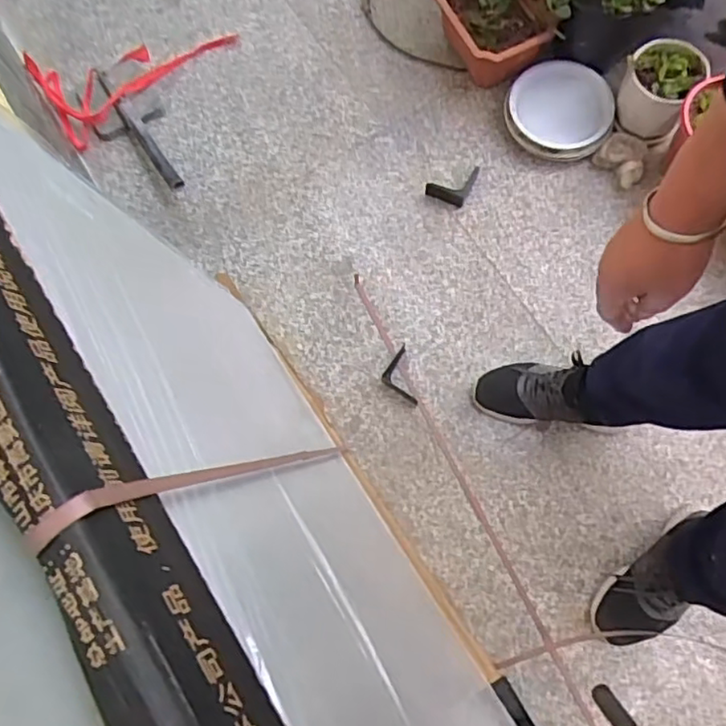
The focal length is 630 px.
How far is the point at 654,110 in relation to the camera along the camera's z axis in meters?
1.136

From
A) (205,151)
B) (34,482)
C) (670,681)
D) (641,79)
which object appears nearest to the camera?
(34,482)

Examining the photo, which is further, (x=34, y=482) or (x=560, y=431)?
(x=560, y=431)

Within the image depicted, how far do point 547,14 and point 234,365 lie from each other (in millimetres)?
852

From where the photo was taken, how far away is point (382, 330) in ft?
3.726

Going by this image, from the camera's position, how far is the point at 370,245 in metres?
1.189

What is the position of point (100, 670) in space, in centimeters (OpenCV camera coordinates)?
(-10.4, 12.2, 25.1)

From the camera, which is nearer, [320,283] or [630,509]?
[630,509]

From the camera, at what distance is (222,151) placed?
1.260 metres

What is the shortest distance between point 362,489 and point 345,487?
0.028 m

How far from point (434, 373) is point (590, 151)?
0.522 meters

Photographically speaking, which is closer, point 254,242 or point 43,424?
point 43,424

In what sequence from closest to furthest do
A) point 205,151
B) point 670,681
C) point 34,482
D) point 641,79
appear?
point 34,482 → point 670,681 → point 641,79 → point 205,151

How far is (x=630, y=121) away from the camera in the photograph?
117.8 cm

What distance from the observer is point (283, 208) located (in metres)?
1.219

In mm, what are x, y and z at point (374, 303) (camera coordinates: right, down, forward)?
(21, -109, 1149)

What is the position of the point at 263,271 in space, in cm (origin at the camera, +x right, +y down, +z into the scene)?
(-18.4, -16.9, 117.2)

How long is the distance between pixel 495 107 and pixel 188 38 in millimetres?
670

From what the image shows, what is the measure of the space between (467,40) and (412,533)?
90.7cm

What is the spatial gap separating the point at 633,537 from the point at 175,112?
116.3 cm

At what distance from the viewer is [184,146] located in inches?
49.77

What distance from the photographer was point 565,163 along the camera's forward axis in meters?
1.203

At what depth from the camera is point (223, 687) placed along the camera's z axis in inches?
10.70
